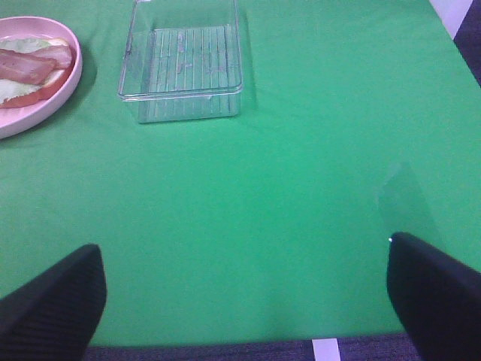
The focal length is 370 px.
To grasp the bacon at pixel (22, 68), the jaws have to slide left.
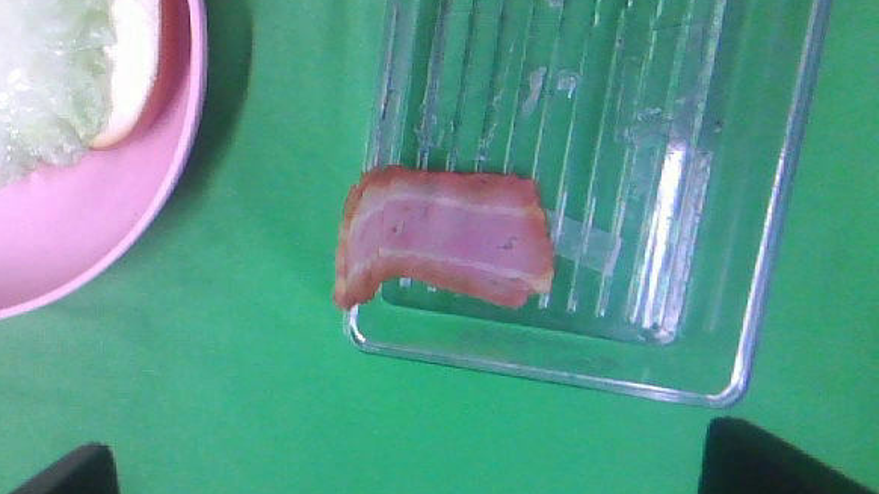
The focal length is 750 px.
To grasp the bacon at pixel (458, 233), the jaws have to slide right.
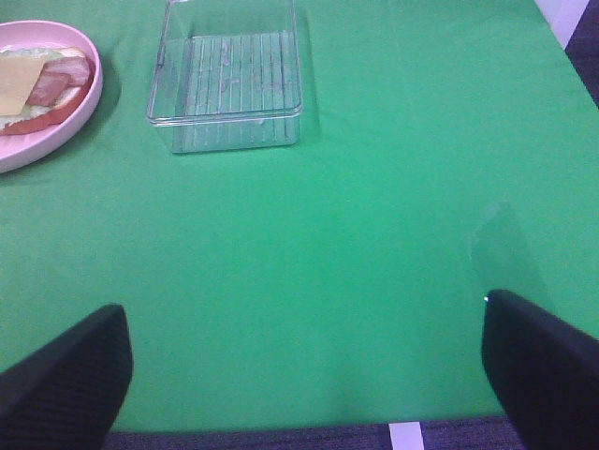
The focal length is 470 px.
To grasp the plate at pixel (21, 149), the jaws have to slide left.
